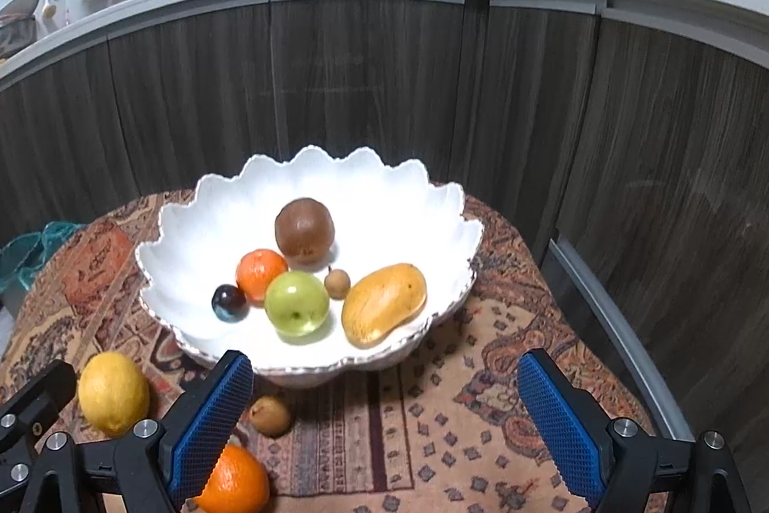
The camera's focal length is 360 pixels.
<question>If the robot exchanged the positions of the mango near [390, 296] and the orange near [234, 495], would the orange near [234, 495] appear on the left or right of the mango near [390, 296]?</question>
<answer>right</answer>
<question>If a crop box centered on the mango near [390, 296] were slid until it was centered on the small brown fruit near [270, 416], would it slide right or left?</question>
<answer>left</answer>
<question>With 12 o'clock as straight ahead, which is closer to the direction of the orange near [234, 495] for a viewer at the camera looking where it looks: 9 o'clock or 3 o'clock?</question>
<answer>9 o'clock</answer>
